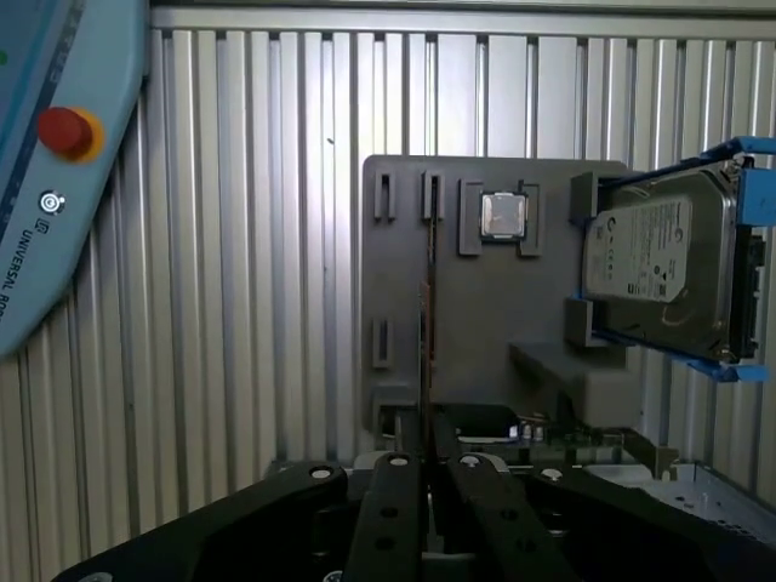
When you look at this picture and think about how far things are from the camera, which would you say is nearer, the small silver processor chip @ [502, 212] or the hard drive?
hard drive

Would you mind estimating how wide the small silver processor chip @ [502, 212] is (m)? Leave out the unit.
0.034

